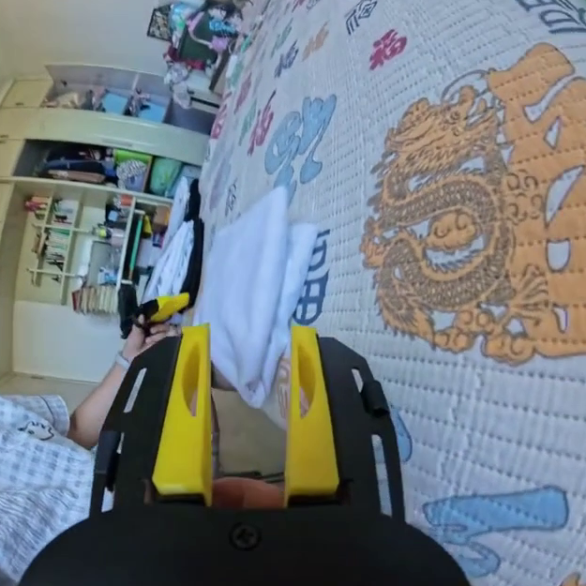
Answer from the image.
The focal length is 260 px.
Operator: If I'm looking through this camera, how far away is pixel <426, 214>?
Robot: I'd estimate 16.9 cm.
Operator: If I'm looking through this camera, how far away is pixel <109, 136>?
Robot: I'd estimate 235.2 cm.
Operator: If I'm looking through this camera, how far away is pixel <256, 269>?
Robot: I'd estimate 37.0 cm.
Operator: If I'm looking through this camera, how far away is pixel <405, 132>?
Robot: I'd estimate 19.4 cm.
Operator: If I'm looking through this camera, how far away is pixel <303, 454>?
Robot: I'd estimate 6.2 cm.
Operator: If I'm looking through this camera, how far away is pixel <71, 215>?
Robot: I'd estimate 262.9 cm.
